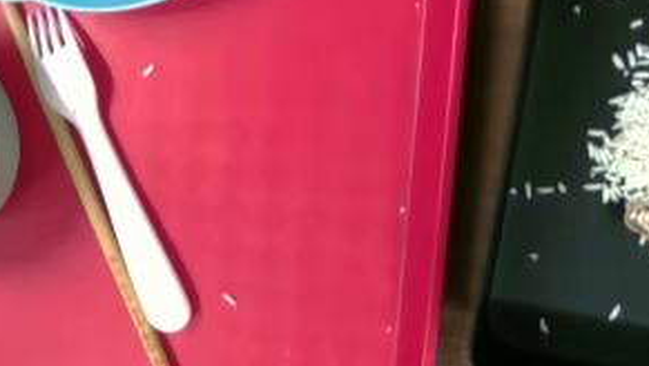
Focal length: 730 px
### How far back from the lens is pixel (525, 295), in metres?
0.308 m

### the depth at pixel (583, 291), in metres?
0.304 m

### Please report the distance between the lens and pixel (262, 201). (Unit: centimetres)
31.3 cm

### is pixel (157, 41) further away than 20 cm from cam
Yes

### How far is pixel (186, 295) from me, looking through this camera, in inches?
12.8 in

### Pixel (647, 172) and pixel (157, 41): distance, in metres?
0.198 m

